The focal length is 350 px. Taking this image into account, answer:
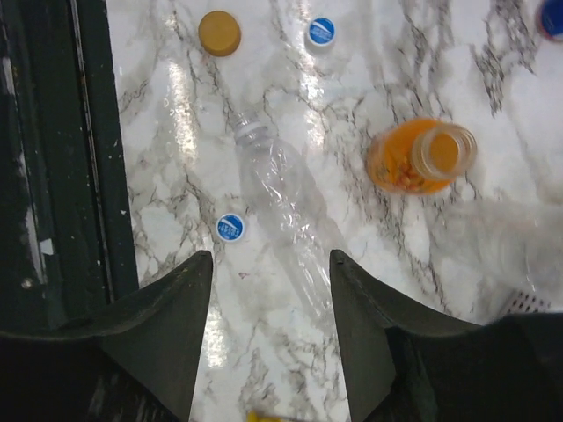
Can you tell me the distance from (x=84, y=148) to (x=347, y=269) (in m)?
0.335

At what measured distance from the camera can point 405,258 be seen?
0.355 m

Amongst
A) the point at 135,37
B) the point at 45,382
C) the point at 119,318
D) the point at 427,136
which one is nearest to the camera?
the point at 45,382

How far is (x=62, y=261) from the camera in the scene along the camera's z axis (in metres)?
0.356

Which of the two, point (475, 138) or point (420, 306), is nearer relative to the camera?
point (420, 306)

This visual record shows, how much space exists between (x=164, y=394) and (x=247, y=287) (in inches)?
10.56

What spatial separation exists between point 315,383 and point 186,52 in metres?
0.365

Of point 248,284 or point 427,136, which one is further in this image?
point 248,284

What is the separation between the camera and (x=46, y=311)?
0.355 meters

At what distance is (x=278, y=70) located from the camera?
0.341 metres

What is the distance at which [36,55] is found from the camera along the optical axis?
0.340m

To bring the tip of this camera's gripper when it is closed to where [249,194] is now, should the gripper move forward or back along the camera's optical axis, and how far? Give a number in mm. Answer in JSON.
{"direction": "forward", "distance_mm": 201}

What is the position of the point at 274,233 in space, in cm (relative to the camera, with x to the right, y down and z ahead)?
(-0.9, 2.1, 35.3)

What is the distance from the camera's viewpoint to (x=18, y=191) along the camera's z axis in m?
0.346

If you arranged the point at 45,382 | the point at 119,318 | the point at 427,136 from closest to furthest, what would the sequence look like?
the point at 45,382
the point at 119,318
the point at 427,136

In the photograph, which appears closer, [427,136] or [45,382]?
[45,382]

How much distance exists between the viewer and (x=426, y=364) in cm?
5.0

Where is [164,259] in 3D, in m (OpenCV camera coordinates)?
(-0.123, 0.048, 0.354)

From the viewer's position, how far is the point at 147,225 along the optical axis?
35.2cm

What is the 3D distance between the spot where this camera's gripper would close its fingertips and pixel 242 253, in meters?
0.209

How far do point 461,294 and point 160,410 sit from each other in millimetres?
348

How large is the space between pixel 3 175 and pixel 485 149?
488mm

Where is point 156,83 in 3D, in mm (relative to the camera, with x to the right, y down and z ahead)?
(-127, -129, 342)

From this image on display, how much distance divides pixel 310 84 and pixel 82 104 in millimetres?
233

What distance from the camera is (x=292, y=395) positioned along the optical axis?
36.5 centimetres

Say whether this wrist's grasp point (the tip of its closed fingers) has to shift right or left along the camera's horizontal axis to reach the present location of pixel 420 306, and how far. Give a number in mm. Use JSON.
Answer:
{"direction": "right", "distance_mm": 40}

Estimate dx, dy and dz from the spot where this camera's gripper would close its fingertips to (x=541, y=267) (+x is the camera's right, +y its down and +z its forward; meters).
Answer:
(0.157, 0.013, 0.051)
